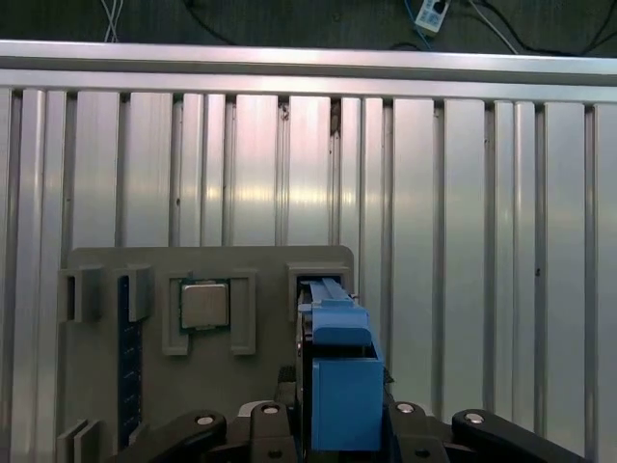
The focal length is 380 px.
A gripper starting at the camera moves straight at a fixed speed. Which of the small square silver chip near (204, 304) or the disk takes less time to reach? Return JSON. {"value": "the disk"}
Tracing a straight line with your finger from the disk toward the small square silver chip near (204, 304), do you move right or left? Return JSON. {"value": "left"}
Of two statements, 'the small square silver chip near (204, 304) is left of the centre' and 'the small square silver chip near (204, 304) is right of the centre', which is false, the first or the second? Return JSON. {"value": "the second"}
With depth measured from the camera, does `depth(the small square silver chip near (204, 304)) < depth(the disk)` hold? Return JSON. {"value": "no"}
